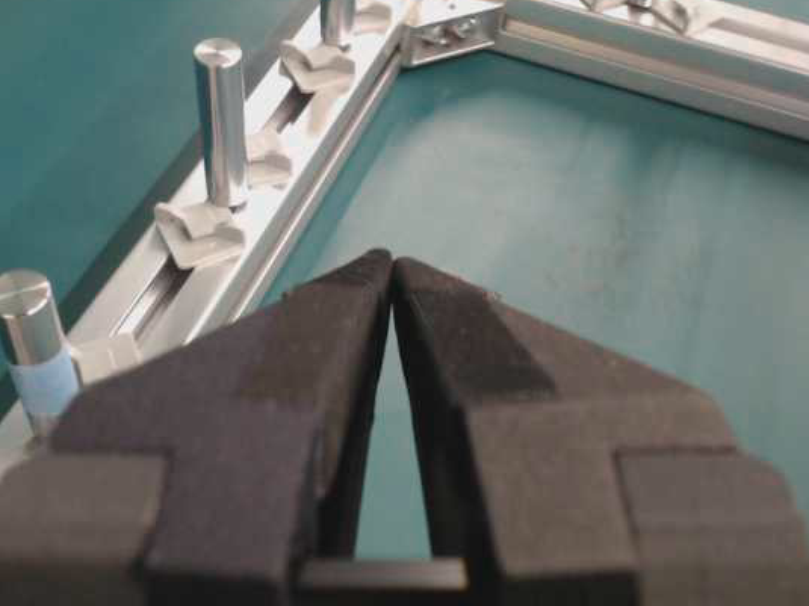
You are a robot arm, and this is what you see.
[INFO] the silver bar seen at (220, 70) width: 1 cm.
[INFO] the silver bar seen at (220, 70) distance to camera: 24 cm.
